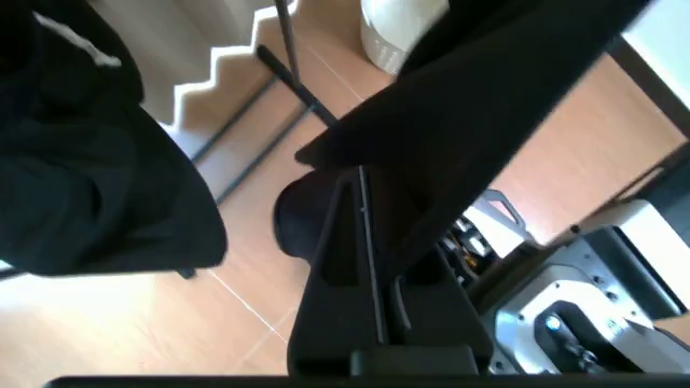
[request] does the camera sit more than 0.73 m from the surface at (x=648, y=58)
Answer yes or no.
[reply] Yes
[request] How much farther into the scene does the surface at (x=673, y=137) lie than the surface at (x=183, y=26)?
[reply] 0.35 m
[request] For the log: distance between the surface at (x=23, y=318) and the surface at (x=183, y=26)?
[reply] 1.14 m
